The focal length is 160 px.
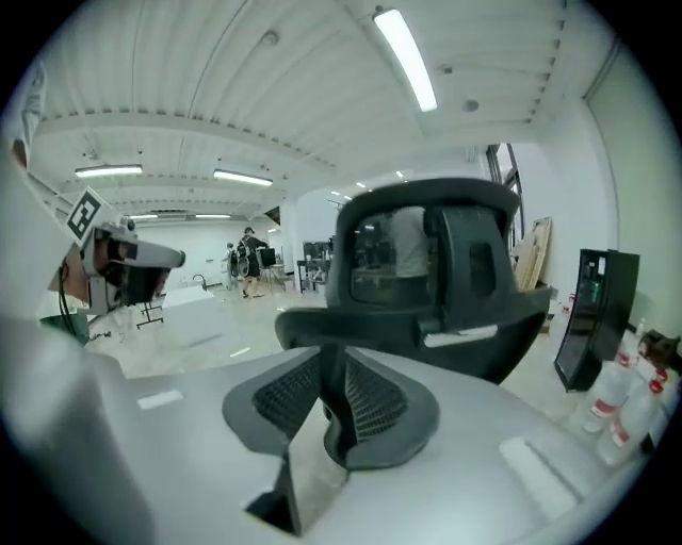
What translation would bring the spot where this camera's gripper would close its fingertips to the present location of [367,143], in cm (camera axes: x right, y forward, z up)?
(51.8, 232.4, 232.6)

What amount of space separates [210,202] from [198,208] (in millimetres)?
421

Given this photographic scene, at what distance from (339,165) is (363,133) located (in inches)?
44.83

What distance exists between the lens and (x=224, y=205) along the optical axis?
4.555 m

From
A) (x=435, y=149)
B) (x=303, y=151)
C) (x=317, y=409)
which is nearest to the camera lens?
(x=317, y=409)

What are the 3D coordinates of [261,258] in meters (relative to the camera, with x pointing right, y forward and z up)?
(-2.035, 4.011, 0.304)

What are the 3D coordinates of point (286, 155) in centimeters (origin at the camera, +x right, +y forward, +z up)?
(-90.5, 236.7, 196.5)

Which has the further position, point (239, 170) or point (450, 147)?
point (239, 170)

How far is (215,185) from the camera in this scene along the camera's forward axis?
3.017 meters

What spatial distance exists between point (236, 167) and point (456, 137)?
13.487 ft

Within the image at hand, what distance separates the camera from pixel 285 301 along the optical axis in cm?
353.9

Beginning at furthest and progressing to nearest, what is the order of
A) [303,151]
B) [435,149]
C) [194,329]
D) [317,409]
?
[303,151]
[435,149]
[194,329]
[317,409]

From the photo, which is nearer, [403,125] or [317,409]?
[317,409]

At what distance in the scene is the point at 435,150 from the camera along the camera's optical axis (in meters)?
2.181

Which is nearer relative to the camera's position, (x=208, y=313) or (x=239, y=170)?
(x=208, y=313)

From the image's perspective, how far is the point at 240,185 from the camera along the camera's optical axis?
3455mm

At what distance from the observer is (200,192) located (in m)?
3.275

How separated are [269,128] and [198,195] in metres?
3.322

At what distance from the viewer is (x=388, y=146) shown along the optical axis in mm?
2488

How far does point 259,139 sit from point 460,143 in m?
3.202

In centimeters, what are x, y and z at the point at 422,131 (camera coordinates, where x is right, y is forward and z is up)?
(137.5, 197.5, 227.0)

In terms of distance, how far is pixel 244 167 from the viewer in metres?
2.747

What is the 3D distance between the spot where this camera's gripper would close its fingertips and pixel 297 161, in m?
3.291

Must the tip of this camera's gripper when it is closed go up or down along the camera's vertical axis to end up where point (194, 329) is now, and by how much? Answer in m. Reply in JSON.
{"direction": "down", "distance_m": 0.801}

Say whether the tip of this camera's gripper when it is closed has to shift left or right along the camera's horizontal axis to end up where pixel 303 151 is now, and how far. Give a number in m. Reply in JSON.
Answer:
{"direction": "left", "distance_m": 0.652}

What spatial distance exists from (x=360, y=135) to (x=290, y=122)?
1.149 meters

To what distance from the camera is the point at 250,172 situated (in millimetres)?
3022
